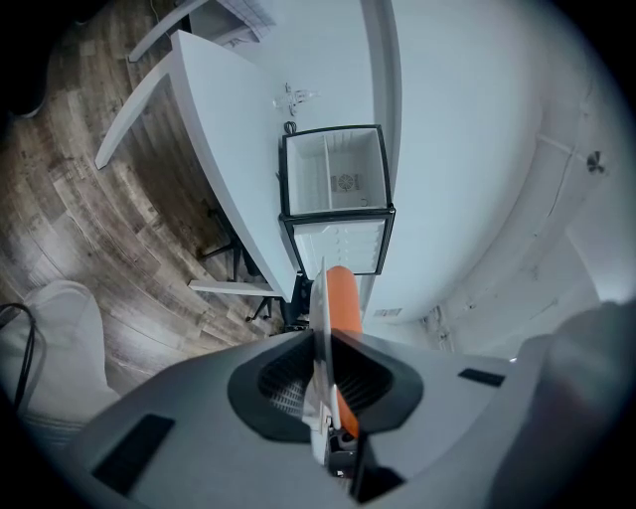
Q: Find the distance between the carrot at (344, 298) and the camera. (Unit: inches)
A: 5.6 inches from the camera.
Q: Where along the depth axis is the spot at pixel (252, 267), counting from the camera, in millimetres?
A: Roughly 869 millimetres.
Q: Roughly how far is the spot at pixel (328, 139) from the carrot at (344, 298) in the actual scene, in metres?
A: Around 0.771 metres, point to point.
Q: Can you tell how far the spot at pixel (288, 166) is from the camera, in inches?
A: The spot at pixel (288, 166) sits about 24.0 inches away.
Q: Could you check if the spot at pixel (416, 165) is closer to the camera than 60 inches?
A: Yes.
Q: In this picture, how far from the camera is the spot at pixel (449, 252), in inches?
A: Depth: 61.9 inches.
